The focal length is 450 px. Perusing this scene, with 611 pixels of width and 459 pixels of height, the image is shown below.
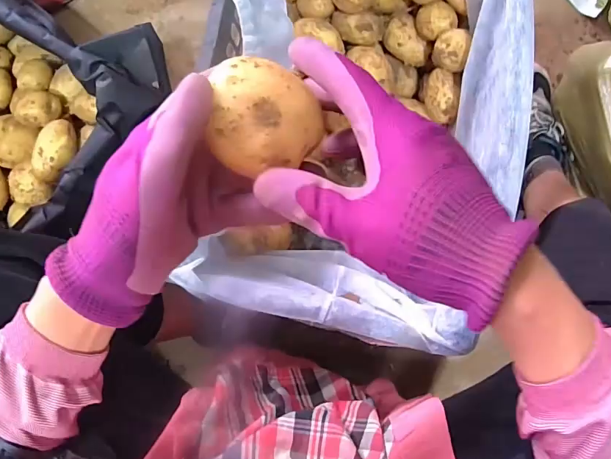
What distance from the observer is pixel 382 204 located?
198 mm

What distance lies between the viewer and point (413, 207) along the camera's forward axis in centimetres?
19.1

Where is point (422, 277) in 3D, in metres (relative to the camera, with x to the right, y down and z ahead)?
(0.052, 0.020, 0.195)

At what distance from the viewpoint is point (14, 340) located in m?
0.219

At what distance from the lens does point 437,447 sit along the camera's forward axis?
1.115 ft

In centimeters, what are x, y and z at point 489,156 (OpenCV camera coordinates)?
(19.3, -7.9, 44.0)

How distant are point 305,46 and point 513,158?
278 mm

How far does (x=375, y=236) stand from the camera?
19.7 centimetres

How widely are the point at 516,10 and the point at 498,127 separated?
0.447 feet

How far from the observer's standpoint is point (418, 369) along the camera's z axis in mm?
701

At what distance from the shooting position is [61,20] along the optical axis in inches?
28.89

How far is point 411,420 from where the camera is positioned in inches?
15.72

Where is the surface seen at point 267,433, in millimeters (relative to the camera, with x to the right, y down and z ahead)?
(-31, 194, 399)

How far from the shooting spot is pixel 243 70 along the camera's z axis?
0.215 meters
